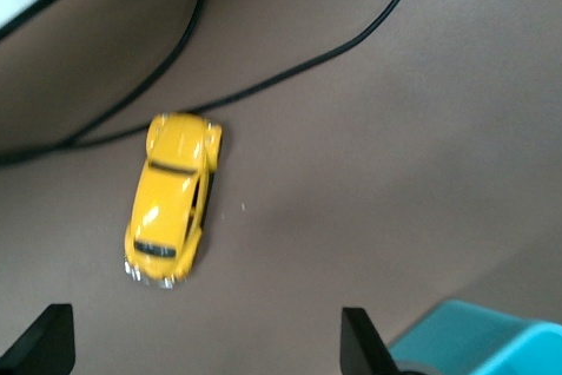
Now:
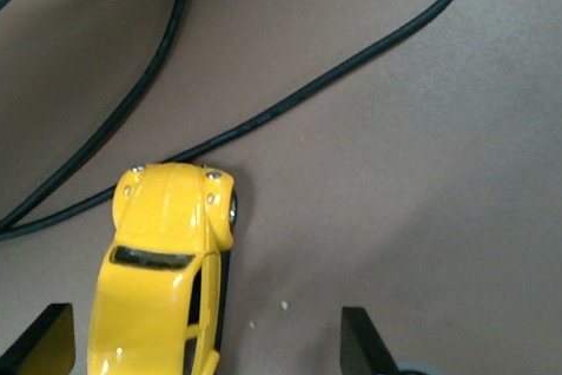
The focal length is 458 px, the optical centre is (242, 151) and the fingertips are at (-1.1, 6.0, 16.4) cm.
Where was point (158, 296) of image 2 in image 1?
[175, 190]
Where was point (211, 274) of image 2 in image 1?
[204, 183]
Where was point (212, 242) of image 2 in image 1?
[206, 165]
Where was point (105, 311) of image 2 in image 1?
[143, 194]
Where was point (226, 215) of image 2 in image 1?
[216, 150]
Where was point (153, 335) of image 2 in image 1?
[172, 209]
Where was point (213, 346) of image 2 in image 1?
[200, 224]
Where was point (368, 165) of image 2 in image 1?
[302, 130]
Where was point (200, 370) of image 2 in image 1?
[193, 235]
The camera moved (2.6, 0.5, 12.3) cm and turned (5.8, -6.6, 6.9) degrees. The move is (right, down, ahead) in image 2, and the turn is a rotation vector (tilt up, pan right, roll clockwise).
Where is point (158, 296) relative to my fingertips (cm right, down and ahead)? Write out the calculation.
Match in image 1: (175, 190)
Lens distortion: small
Corrected for the turn = (175, 190) rotated by (-5.8, 6.6, -6.9) degrees = (236, 241)
Parallax in x = 236 - 158 = 78 px
Pixels from centre = 236 - 242 = -6 px
Depth = (focal length * move right - pixels from centre * move ahead) / parallax = (458 * 2.6 - (-6) * 12.3) / 78 = (1190.8 - (-73.8)) / 78 = 1264.6 / 78 = 16.2 cm
Right of the camera = (x - centre x) * depth / focal length = (158 - 242) * 16.2 / 458 = -3.0 cm
Down from the camera = (y - centre y) * depth / focal length = (296 - 151) * 16.2 / 458 = 5.1 cm
Offset = (right, down, depth) - fingertips = (-3.0, 5.1, 16.2) - (-1.1, 6.0, 16.4) = (-1.9, -0.9, -0.2) cm
Would closing now pinch that exact spot? yes
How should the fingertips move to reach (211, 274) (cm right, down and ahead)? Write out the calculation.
Match in image 1: (204, 183)
Lens distortion: small
Corrected for the turn = (204, 183) rotated by (-5.8, 6.6, -6.9) degrees = (264, 231)
Parallax in x = 264 - 211 = 53 px
Pixels from centre = 264 - 242 = 22 px
Depth = (focal length * move right - pixels from centre * move ahead) / parallax = (458 * 2.6 - 22 * 12.3) / 53 = (1190.8 - 270.6) / 53 = 920.2 / 53 = 17.4 cm
Right of the camera = (x - centre x) * depth / focal length = (211 - 242) * 17.4 / 458 = -1.2 cm
Down from the camera = (y - centre y) * depth / focal length = (274 - 151) * 17.4 / 458 = 4.7 cm
Offset = (right, down, depth) - fingertips = (-1.2, 4.7, 17.4) - (-1.1, 6.0, 16.4) = (-0.1, -1.3, 1.0) cm
Would closing now pinch that exact spot? maybe
